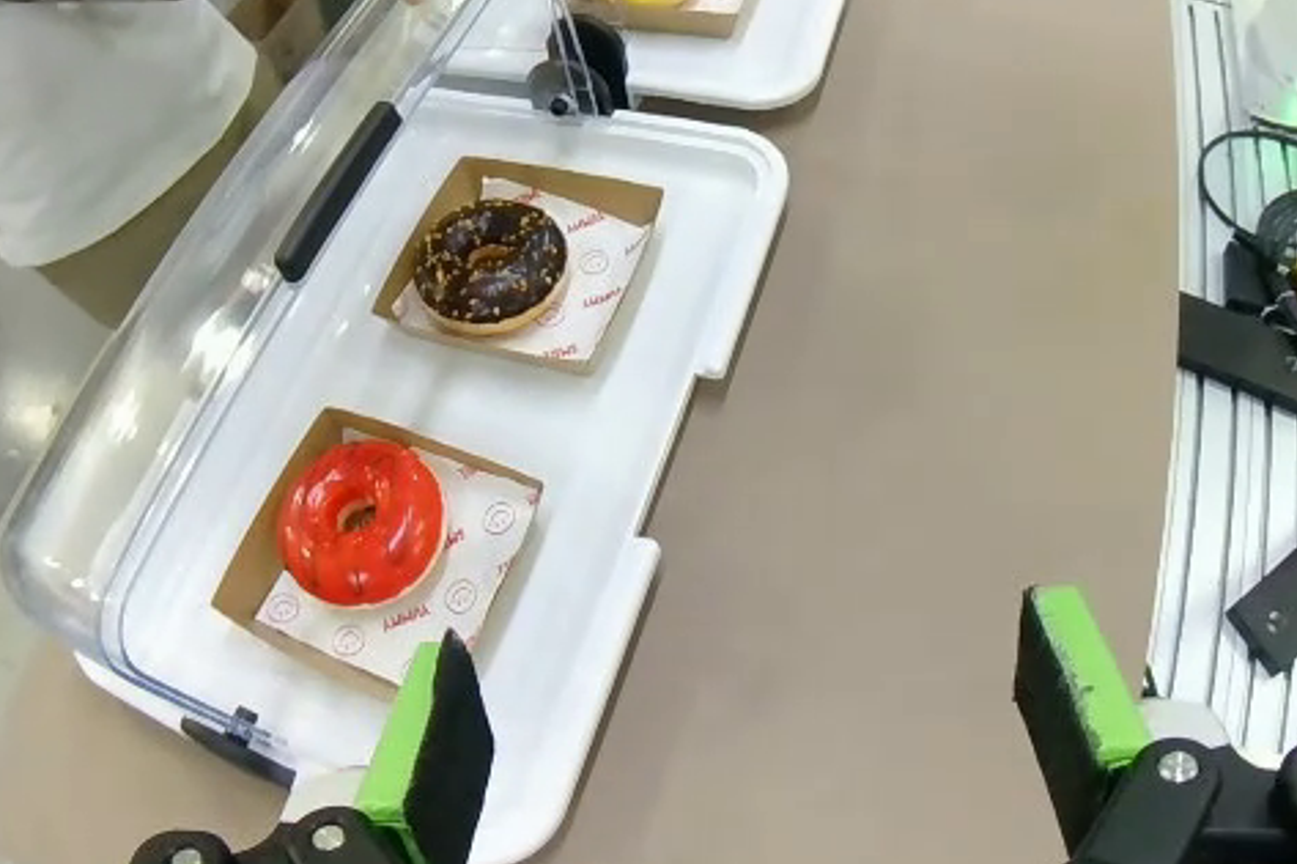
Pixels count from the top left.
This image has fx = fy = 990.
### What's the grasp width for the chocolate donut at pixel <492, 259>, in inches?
3.6 inches

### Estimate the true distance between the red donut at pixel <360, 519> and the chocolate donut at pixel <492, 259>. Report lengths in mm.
175 millimetres

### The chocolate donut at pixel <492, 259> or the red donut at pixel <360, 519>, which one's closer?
The red donut

